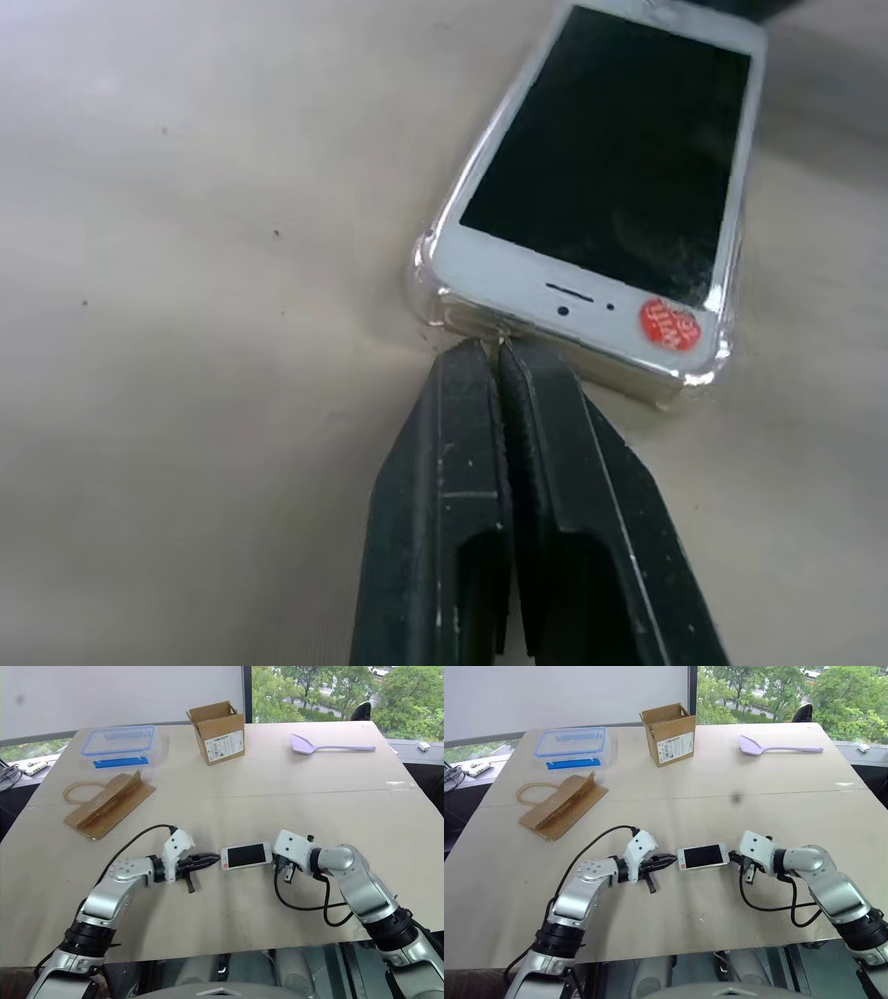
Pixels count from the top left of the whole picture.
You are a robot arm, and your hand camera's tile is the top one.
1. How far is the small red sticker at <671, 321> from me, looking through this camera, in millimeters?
Its depth is about 104 millimeters.
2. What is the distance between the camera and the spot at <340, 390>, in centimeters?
That's 10.1 centimeters.
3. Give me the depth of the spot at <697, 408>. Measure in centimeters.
The spot at <697, 408> sits about 10.6 centimeters away.
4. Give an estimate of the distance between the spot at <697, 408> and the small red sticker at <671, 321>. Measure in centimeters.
Approximately 1.8 centimeters.
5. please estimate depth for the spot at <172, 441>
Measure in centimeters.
9.4 centimeters or so.
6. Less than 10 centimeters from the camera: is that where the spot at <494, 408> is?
Yes.
